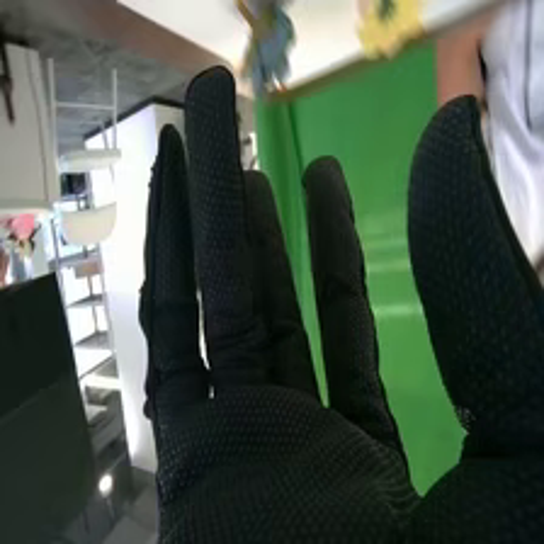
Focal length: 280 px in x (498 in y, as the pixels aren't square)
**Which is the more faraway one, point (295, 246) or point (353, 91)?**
I think point (295, 246).

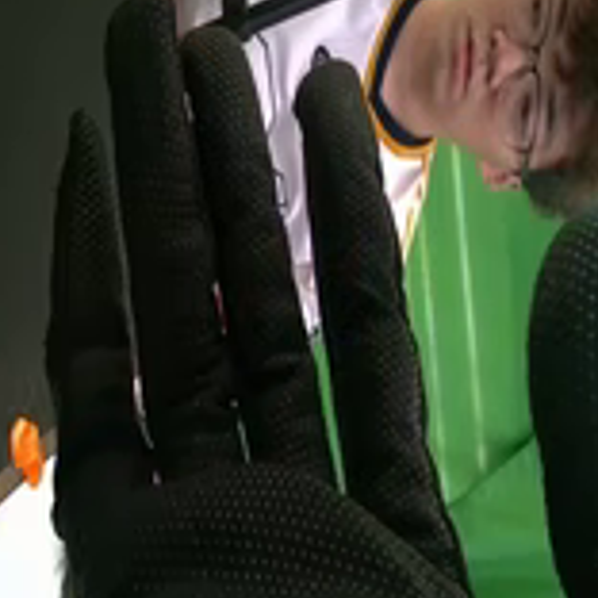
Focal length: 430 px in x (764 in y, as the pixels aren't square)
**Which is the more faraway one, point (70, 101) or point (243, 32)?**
I think point (243, 32).

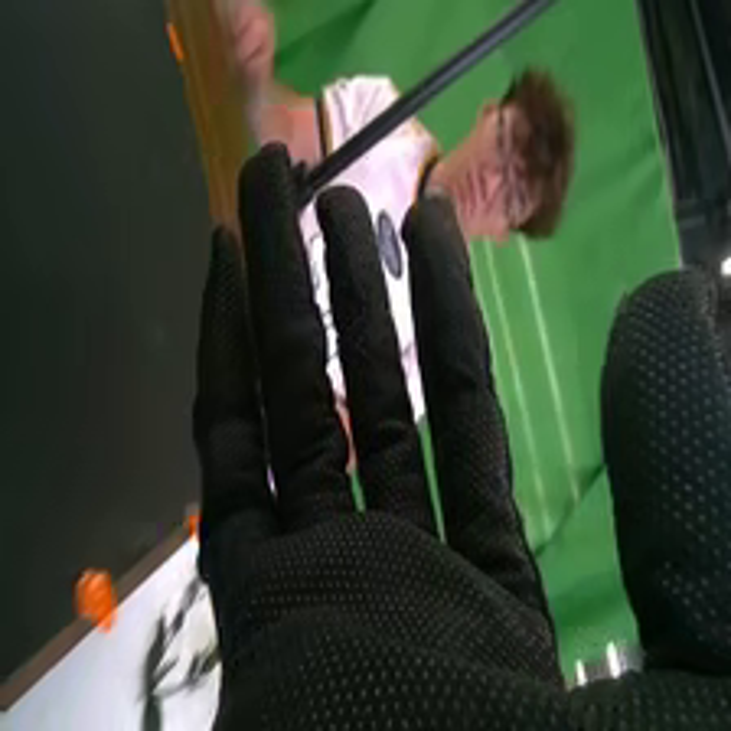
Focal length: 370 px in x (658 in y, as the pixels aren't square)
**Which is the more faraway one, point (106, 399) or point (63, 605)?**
I think point (106, 399).

